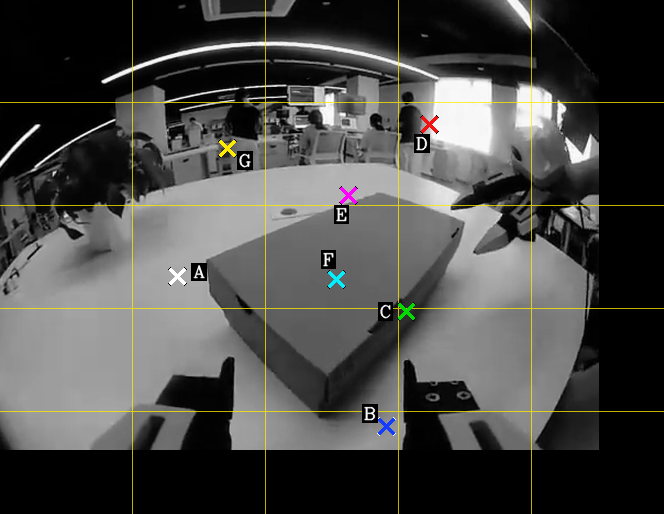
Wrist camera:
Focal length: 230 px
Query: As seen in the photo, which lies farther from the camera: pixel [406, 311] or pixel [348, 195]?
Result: pixel [348, 195]
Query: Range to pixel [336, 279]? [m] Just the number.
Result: 0.174
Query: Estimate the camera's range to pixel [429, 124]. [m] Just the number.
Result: 4.225
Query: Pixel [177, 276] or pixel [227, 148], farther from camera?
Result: pixel [227, 148]
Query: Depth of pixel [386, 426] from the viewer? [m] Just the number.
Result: 0.126
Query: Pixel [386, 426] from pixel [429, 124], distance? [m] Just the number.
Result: 5.512
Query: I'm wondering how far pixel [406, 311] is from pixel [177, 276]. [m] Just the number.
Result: 0.334
